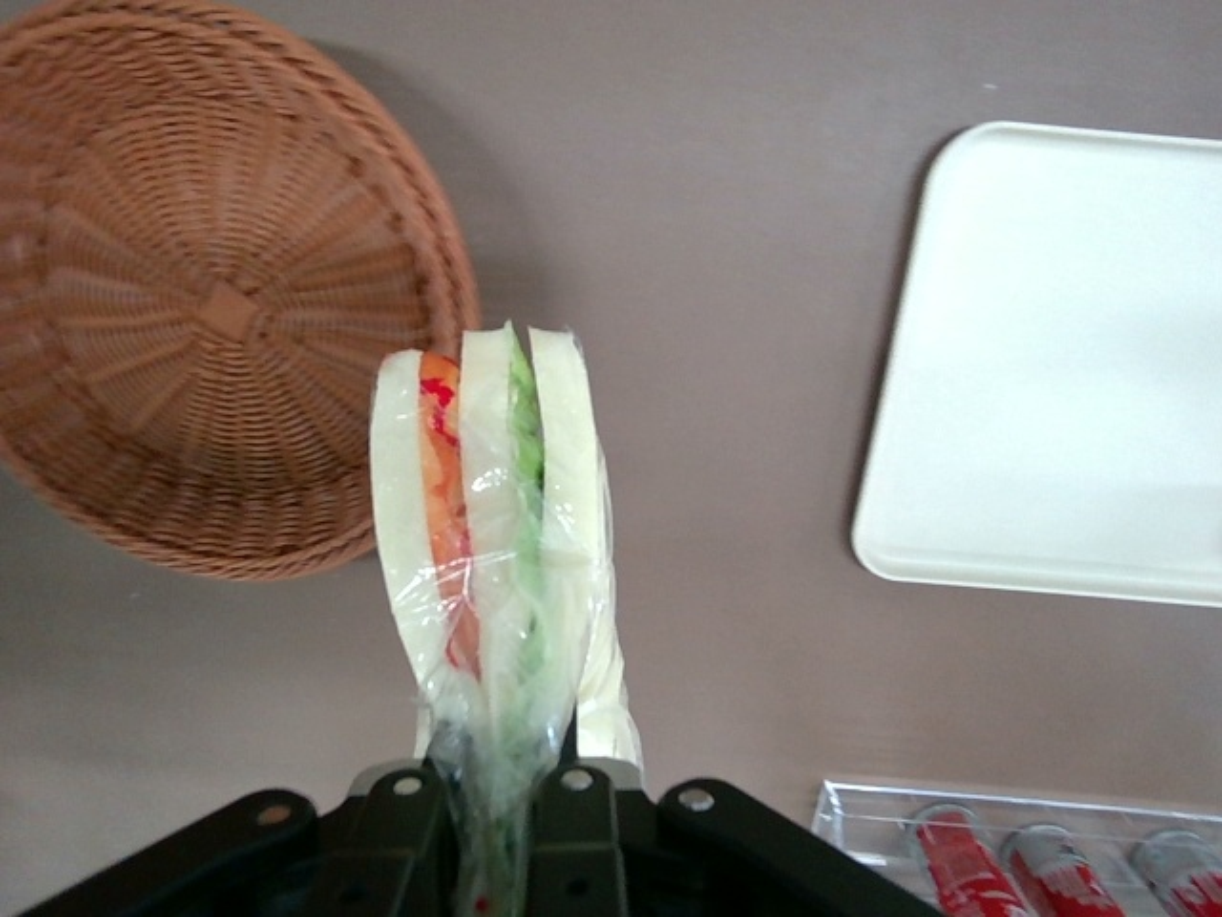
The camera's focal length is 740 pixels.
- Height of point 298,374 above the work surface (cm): 1.8
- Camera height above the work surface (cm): 42.7
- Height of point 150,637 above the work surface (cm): 0.0
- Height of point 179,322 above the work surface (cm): 1.7
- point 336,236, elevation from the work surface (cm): 1.9
